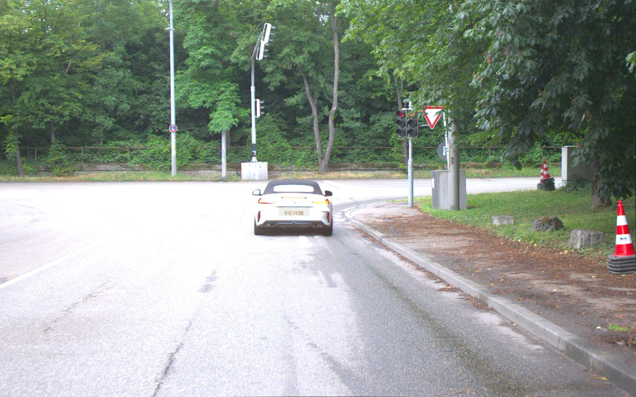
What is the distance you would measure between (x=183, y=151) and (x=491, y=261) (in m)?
44.5

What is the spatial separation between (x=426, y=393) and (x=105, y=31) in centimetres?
5517

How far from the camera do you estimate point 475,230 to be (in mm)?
25837

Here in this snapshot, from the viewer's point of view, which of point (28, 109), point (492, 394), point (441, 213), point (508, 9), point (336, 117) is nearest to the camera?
point (492, 394)

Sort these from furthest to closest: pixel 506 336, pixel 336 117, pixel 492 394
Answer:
pixel 336 117, pixel 506 336, pixel 492 394

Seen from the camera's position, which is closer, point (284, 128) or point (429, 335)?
point (429, 335)

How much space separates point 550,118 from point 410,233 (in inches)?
289

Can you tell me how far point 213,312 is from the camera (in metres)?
12.6

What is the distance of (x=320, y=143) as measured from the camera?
62936 mm

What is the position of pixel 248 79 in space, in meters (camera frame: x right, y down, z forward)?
(-3.90, -6.59, 65.36)

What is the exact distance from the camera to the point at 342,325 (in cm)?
1159

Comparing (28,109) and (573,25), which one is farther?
(28,109)

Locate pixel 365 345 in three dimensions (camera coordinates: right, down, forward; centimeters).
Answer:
(45, 135, 1015)

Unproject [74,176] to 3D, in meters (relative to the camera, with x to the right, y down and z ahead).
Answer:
(-12.94, -0.97, 60.77)

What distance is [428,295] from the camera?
14.1 m

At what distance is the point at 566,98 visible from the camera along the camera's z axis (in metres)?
17.3

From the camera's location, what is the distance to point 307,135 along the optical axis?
65.6 metres

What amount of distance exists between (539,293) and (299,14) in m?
49.9

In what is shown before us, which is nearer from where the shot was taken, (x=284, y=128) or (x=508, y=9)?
(x=508, y=9)

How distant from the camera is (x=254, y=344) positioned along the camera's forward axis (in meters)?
10.3

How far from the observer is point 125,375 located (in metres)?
8.71

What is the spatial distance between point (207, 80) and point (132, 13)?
17.9ft

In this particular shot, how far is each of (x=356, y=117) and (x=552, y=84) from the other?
43336 mm
